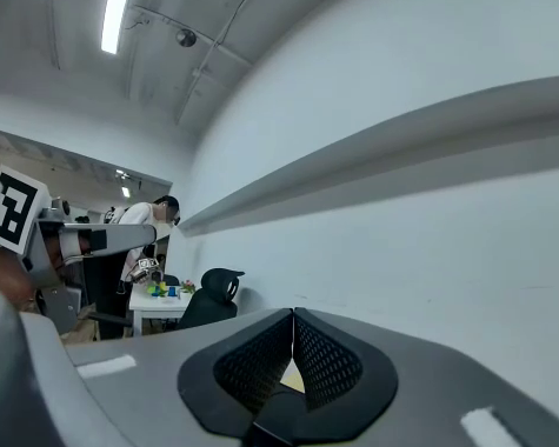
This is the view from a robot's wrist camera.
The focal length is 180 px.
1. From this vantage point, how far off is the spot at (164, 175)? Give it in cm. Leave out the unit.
234
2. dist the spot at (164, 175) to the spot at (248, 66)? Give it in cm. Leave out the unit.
184
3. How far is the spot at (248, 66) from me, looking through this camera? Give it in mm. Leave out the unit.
1480
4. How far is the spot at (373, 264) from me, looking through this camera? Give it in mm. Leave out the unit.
490
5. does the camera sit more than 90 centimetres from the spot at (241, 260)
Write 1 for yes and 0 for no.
1
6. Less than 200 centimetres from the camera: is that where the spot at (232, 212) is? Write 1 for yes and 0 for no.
1
